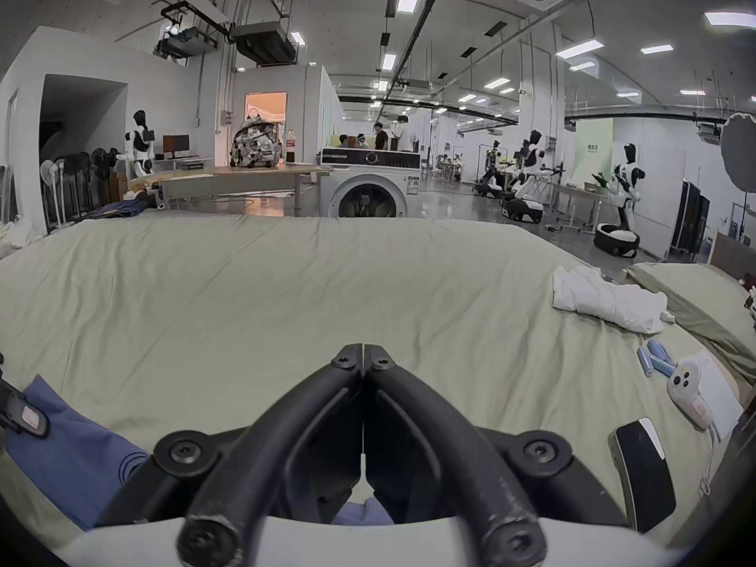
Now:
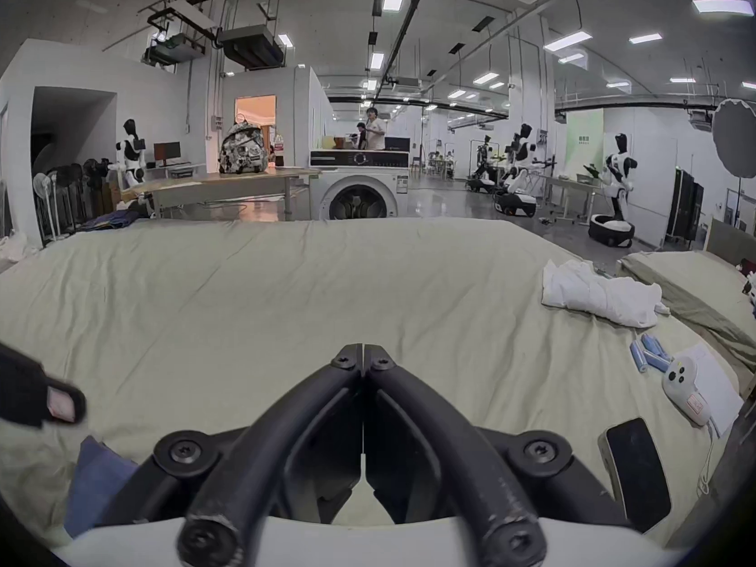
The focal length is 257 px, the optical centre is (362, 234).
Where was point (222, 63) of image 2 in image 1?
[234, 59]
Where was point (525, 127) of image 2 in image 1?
[534, 134]
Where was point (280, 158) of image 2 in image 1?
[291, 154]
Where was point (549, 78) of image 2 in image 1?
[560, 86]
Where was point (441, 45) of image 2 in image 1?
[452, 49]
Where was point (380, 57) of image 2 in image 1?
[392, 58]
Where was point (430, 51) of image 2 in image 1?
[441, 54]
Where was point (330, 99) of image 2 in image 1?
[340, 98]
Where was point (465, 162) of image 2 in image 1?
[473, 167]
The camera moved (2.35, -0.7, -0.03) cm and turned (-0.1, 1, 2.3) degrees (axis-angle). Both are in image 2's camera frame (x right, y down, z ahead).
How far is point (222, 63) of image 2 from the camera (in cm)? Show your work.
In image 1: (234, 59)
Lens distortion: too large to triangulate
Estimated depth ≈ 505.5 cm
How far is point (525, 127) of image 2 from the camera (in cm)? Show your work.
In image 1: (534, 134)
Lens distortion: too large to triangulate
Estimated depth ≈ 348.5 cm
